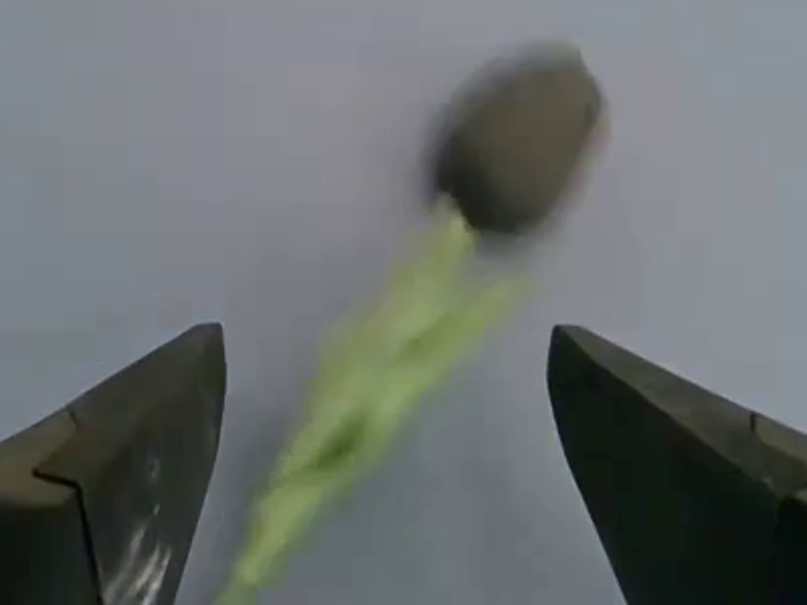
Using pixel coordinates with the origin at the top-left corner, does the bud at pixel [518, 136] have a larger x value than the stem at pixel [352, 421]?
yes

If the robot pushed the stem at pixel [352, 421] sideways toward the bud at pixel [518, 136], would it push to the left or right, as seen by the camera?
right

In OpenGL-style texture coordinates with v = 0 at the bottom of the image, which has the greater v, the bud at pixel [518, 136] or the stem at pixel [352, 421]?
the bud

